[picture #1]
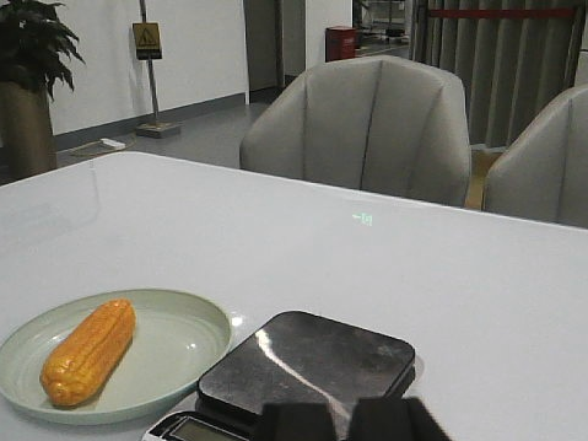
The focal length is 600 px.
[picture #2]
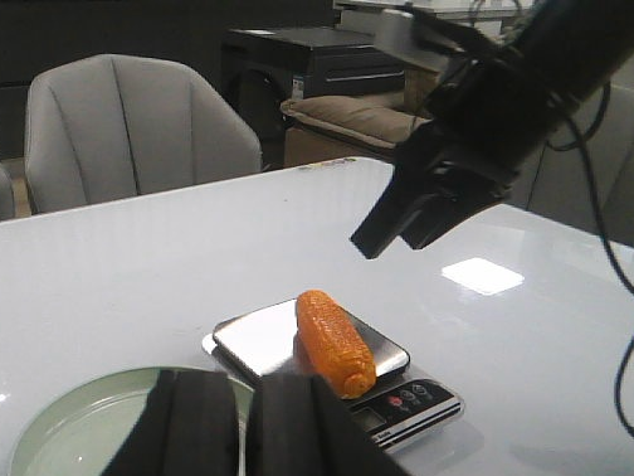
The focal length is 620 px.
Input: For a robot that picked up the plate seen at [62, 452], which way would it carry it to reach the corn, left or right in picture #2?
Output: right
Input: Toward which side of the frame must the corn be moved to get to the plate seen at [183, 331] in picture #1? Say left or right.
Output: right
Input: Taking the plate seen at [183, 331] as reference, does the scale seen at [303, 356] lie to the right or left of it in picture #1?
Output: right
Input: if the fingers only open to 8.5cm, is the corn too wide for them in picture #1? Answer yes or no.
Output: no
